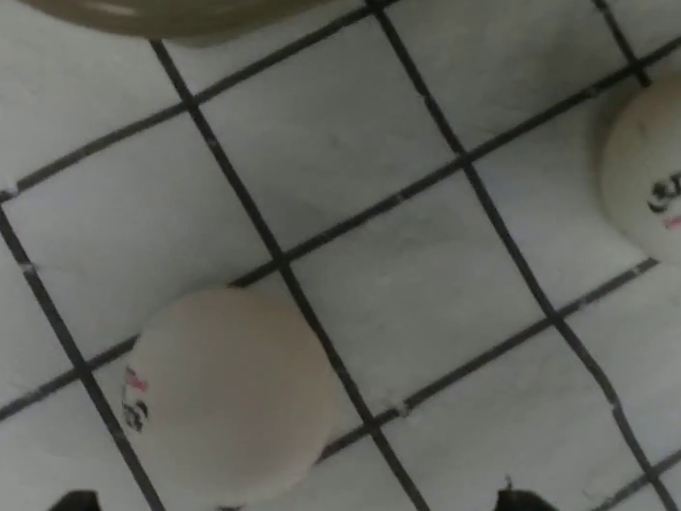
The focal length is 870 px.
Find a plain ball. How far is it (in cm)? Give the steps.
Position in the image: (228, 386)
Opposite edges: (135, 345), (327, 442)
Span in pixels = √((327 − 135)² + (442 − 345)²) = 215 px
Real span ≈ 4.0 cm
Distance from the camera = focal length × real span / span in pixels = 870 × 4.0 / 215 = 16.2 cm
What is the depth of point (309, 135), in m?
0.193
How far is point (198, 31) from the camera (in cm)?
10.6
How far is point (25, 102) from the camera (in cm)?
18.7
